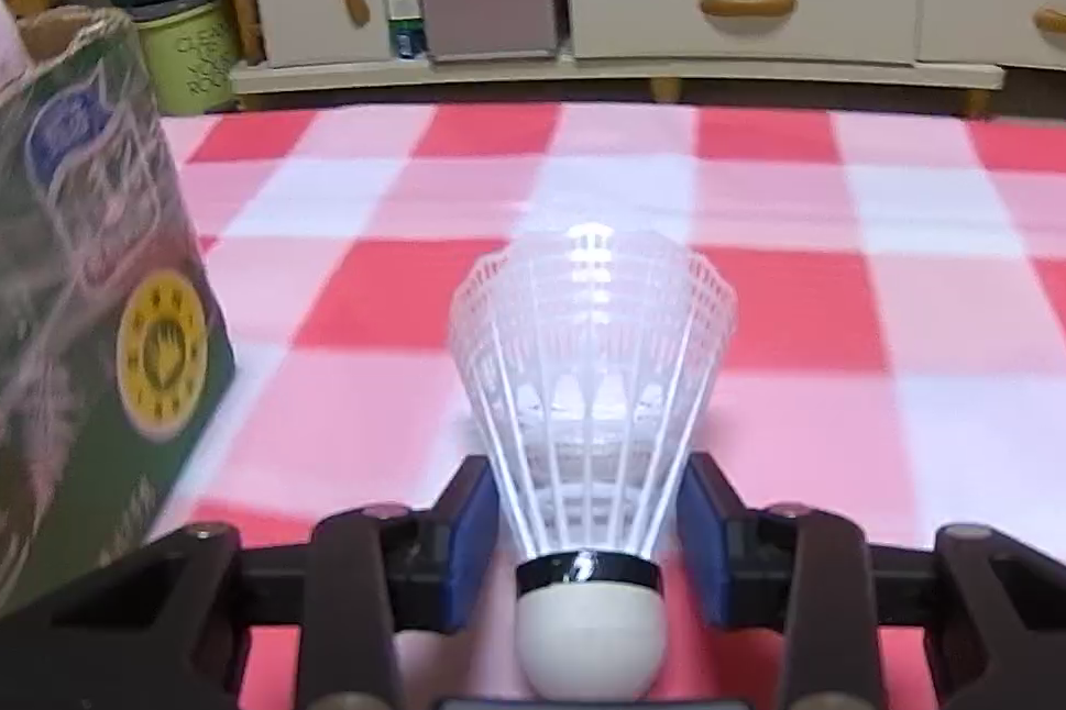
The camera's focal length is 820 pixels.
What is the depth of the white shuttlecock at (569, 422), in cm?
12.9
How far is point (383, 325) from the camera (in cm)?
20.7
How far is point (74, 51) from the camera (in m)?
0.120
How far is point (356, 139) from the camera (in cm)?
29.4
